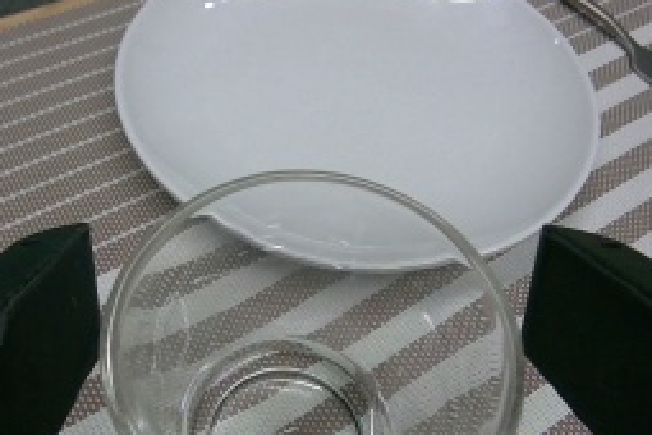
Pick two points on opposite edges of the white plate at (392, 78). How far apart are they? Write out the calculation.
Physical size ≈ 20.1 cm
Opposite edges: (121, 48), (597, 133)
Apparent size = √((597 − 121)² + (133 − 48)²) = 484 px
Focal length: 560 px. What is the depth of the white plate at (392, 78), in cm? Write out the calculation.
Distance from the camera = focal length × physical size / apparent size = 560 × 20.1 / 484 = 23.3 cm
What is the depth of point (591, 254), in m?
0.086
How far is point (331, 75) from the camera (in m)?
0.253
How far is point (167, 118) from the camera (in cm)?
22.7
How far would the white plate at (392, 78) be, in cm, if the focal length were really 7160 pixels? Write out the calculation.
Distance from the camera = focal length × physical size / apparent size = 7160 × 20.1 / 484 = 297.3 cm
